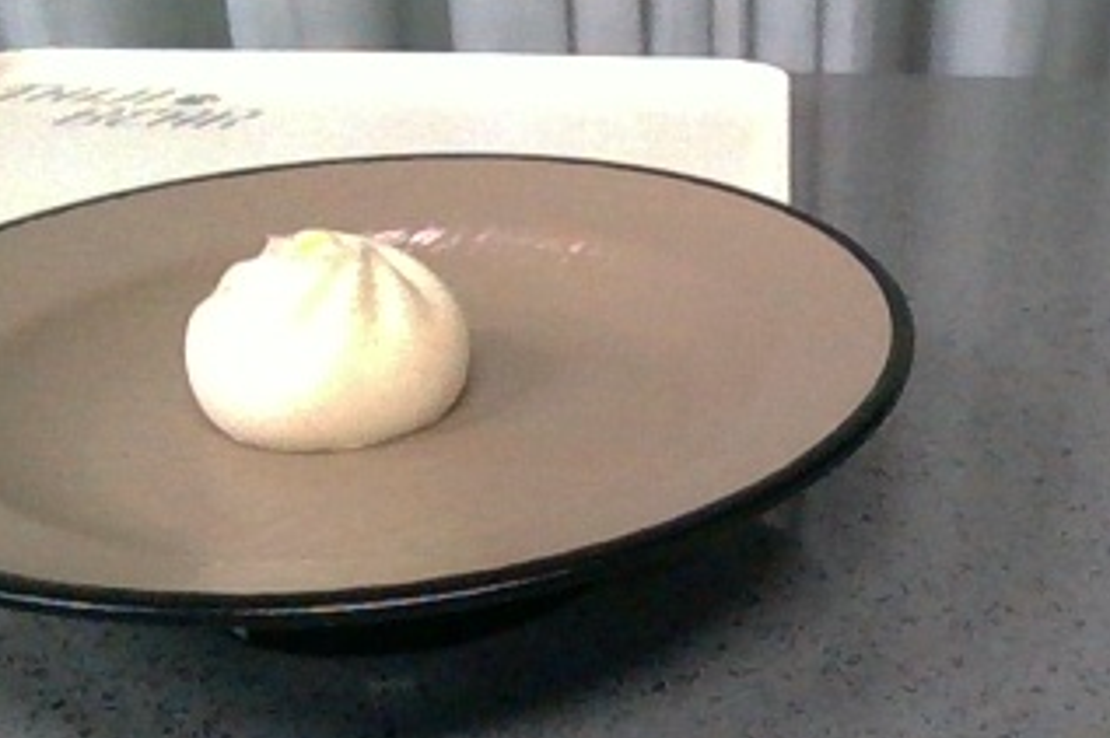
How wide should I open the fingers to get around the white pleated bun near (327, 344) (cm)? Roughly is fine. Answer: Just about 6 centimetres.
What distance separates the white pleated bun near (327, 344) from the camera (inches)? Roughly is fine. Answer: 11 inches from the camera.
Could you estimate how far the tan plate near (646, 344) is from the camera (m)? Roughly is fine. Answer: I'd estimate 0.33 metres.
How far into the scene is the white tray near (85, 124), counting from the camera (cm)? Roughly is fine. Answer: Around 59 centimetres.
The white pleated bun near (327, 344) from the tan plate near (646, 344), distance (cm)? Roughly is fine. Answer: roughly 8 centimetres
